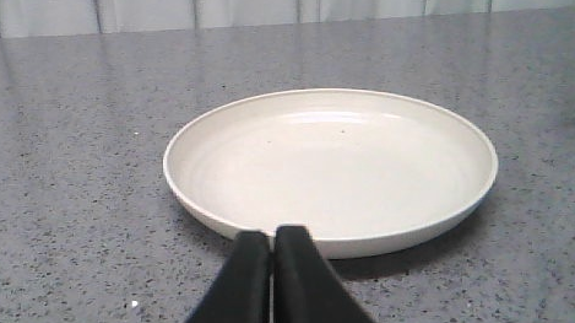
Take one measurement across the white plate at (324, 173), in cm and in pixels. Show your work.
Actual size ≈ 18.5 cm
Opposite edges: (164, 173), (495, 173)
Size in pixels = 495 − 164 = 331 px
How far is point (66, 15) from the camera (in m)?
0.754
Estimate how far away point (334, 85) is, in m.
0.555
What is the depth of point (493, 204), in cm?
35.5
